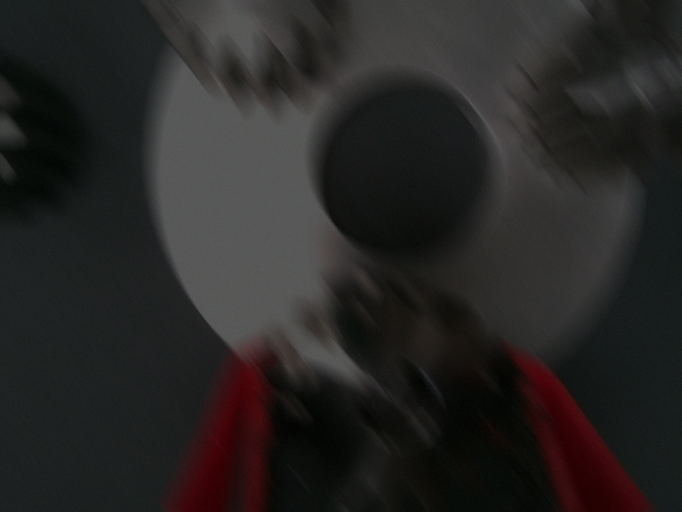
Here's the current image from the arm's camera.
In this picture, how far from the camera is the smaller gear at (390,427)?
8.2 cm.

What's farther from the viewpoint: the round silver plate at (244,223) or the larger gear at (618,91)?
The round silver plate.

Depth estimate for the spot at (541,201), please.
11.9 cm.

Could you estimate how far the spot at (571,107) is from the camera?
9.7 cm.

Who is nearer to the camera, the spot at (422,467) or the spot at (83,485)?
The spot at (422,467).

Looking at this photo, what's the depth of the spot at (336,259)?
11.6 cm.

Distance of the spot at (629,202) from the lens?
12.1 cm.

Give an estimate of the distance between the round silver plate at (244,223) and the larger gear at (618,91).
9.5 cm.

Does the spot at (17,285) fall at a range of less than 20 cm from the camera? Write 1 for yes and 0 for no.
1

